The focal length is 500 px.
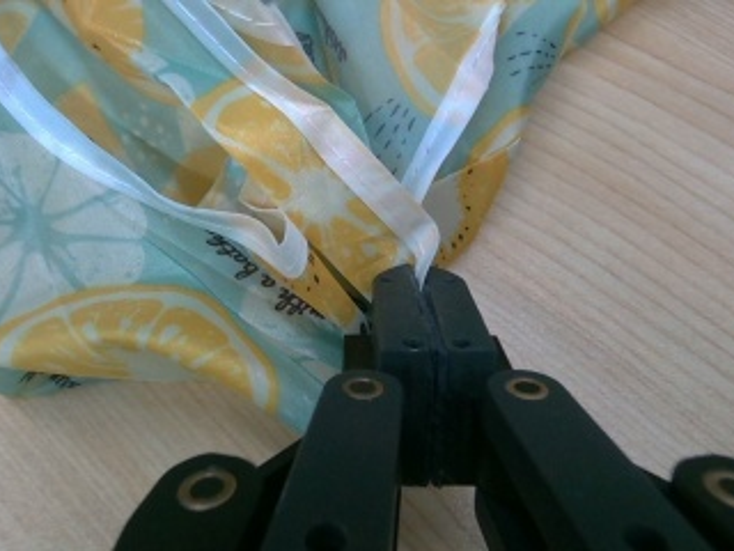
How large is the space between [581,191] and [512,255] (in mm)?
26

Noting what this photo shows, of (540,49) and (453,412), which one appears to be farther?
(540,49)

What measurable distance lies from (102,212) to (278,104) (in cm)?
4.3

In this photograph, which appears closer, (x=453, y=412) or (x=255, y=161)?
(x=453, y=412)

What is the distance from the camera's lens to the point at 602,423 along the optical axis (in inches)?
4.29

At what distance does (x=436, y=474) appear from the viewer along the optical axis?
0.08m

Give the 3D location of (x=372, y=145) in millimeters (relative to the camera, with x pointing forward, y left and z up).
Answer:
(115, -1, 30)

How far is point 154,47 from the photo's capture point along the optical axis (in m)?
0.11

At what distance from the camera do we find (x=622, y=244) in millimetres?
123

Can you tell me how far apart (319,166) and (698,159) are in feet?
0.33

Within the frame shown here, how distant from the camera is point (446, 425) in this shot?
7.8 cm

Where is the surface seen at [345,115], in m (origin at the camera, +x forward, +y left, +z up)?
(0.112, 0.005, 0.036)

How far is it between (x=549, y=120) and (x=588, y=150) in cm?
1.3

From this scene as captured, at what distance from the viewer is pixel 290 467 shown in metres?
0.06

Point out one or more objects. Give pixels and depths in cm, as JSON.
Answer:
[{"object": "cloth", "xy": [118, 230], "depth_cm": 10.2}, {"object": "hem", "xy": [418, 244], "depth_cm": 9.9}]

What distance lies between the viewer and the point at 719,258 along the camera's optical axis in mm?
121

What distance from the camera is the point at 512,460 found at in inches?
2.39
